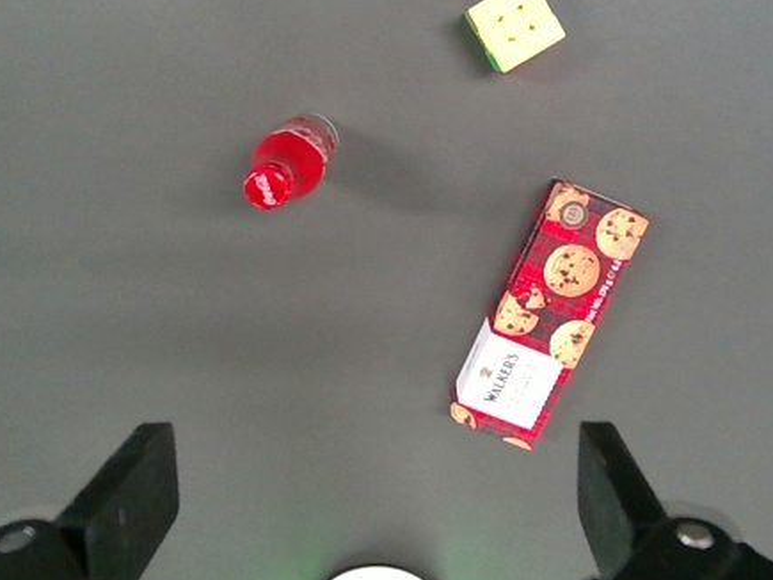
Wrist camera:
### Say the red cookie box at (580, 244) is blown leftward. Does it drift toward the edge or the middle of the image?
The middle

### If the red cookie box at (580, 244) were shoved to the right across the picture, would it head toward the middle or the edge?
The edge

